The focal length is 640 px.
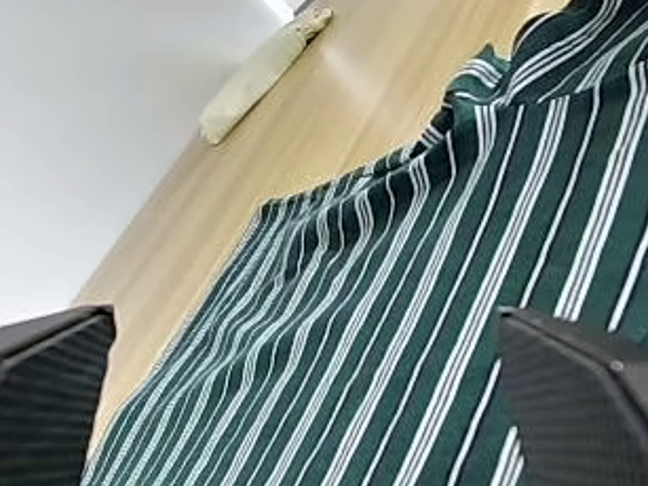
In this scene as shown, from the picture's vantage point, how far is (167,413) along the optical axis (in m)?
0.41

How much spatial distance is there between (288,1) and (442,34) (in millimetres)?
656

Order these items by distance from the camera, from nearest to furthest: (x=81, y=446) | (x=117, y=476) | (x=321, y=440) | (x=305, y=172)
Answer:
(x=81, y=446)
(x=321, y=440)
(x=117, y=476)
(x=305, y=172)

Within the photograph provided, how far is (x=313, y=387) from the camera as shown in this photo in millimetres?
310

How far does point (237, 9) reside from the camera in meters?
1.03

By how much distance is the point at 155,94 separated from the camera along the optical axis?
0.90 m

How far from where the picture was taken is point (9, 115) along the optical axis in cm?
76.2

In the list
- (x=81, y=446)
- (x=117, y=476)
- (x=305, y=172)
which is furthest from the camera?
(x=305, y=172)

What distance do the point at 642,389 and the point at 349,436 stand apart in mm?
211

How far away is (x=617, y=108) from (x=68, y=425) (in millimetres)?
248

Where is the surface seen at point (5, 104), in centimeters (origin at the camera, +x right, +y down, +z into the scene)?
(-38.9, -16.8, 76.0)

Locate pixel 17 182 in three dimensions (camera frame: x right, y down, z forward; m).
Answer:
(-0.369, -0.073, 0.752)

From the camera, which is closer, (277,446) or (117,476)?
(277,446)

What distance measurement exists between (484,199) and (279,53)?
63.5cm

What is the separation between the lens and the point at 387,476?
0.23 meters

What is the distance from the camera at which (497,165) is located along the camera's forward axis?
12.15 inches

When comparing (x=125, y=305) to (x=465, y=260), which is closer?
(x=465, y=260)

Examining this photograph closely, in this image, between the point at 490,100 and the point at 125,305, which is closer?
the point at 490,100

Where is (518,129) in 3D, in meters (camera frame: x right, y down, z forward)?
(0.092, -0.054, 0.310)

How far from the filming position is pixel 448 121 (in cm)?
34.5

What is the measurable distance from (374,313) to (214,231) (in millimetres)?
326

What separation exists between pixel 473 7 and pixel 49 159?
0.54m

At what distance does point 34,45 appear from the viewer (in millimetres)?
799
